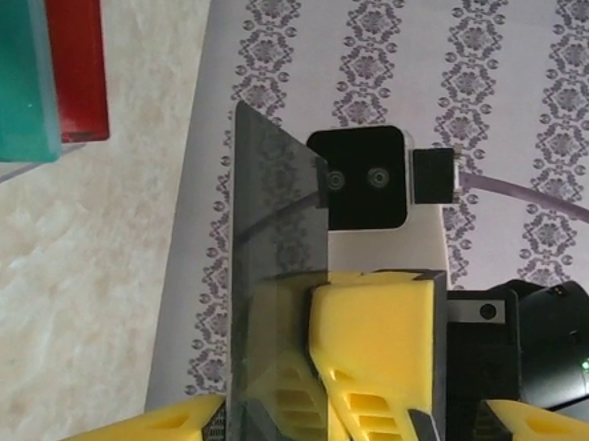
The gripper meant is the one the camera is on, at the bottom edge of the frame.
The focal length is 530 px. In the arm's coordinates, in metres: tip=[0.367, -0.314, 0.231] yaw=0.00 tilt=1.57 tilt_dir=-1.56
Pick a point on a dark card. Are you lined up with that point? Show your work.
Dark card: at (276, 228)
Where the gripper would land if lowered straight down: (260, 412)
Error right in the picture ~ 0.025 m
Error up in the picture ~ -0.024 m, after correcting for the viewing angle (in raw pixels, the point is above the landing spot)
Picture right, in the arm's axes = (cos(yaw), sin(yaw)) = (cos(0.00), sin(0.00)) = (1.000, 0.000)
Picture up, in the arm's axes = (-sin(yaw), cos(yaw)) = (0.000, 1.000)
Move = error right * picture right + error up * picture up = 0.025 * (1.000, 0.000) + (-0.024) * (0.000, 1.000) = (0.025, -0.024) m
Goal = tip + move = (0.367, -0.314) + (0.025, -0.024) = (0.392, -0.338) m
Distance to move = sqrt(0.025**2 + (-0.024)**2) = 0.035 m
Lined up (within 0.02 m)? 0.035 >= 0.02, so no
